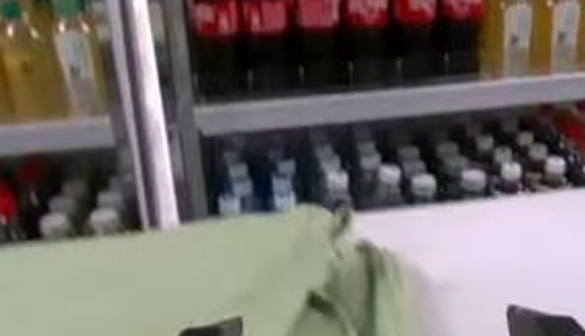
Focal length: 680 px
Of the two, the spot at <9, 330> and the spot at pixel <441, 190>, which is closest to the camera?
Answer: Looking at the spot at <9, 330> and the spot at pixel <441, 190>, the camera sits closer to the spot at <9, 330>.
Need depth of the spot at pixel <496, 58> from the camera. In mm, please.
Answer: By my estimate, the spot at pixel <496, 58> is 1006 mm from the camera.
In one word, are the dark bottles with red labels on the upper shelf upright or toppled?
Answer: Upright
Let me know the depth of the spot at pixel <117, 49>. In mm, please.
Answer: The spot at pixel <117, 49> lies at roughly 833 mm from the camera.
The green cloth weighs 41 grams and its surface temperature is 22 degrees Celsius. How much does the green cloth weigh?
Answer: The green cloth weighs 41 grams.
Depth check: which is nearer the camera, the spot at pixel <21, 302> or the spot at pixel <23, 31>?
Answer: Of the spot at pixel <21, 302> and the spot at pixel <23, 31>, the lower depth value goes to the spot at pixel <21, 302>.
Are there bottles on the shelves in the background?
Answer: Yes, there are.
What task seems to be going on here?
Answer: The gripper seems to be handling or folding a piece of cloth on a white surface.
